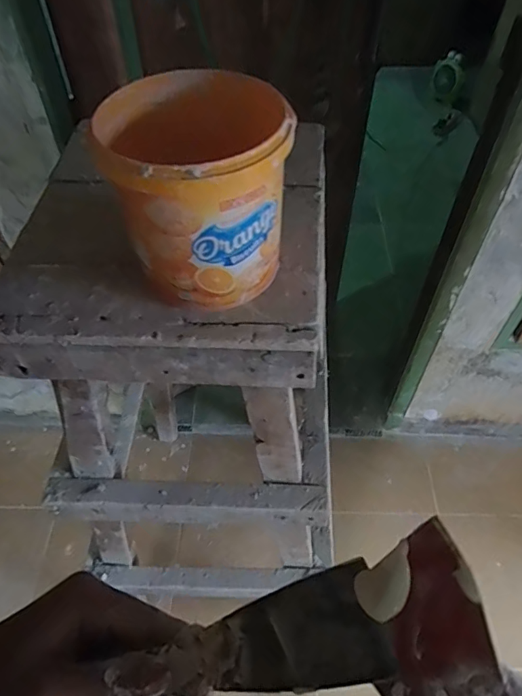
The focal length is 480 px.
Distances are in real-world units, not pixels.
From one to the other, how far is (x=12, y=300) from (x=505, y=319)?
1093 mm

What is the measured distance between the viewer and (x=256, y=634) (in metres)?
0.239

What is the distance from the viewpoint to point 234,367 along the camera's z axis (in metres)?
0.484

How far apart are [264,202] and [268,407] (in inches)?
10.68

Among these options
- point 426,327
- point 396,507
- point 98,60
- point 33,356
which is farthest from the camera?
point 396,507

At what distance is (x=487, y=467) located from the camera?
5.022 feet

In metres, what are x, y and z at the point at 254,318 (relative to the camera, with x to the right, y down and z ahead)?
(-0.007, -0.029, 0.468)

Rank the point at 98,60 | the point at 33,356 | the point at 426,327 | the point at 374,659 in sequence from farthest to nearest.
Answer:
the point at 426,327 > the point at 98,60 > the point at 33,356 > the point at 374,659

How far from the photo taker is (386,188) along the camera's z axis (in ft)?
7.462

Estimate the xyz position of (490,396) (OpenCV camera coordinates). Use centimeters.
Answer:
(67.7, 14.4, 141.0)

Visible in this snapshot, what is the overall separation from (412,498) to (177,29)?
53.38 inches

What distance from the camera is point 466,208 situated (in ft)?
3.094

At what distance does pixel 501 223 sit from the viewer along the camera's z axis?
3.114 feet

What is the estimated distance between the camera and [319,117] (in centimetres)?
123.1

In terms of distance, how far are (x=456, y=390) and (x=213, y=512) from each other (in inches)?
37.74

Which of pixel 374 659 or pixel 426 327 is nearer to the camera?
pixel 374 659

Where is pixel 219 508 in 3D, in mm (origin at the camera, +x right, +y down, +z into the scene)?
(-60, 229, 682)

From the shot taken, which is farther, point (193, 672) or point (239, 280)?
point (239, 280)

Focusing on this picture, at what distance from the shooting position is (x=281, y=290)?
0.491 m

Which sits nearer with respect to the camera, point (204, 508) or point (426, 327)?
point (204, 508)

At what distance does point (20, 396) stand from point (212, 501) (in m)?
1.033

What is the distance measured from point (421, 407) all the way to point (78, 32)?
4.166 feet

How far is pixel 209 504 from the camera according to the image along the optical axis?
2.243 feet
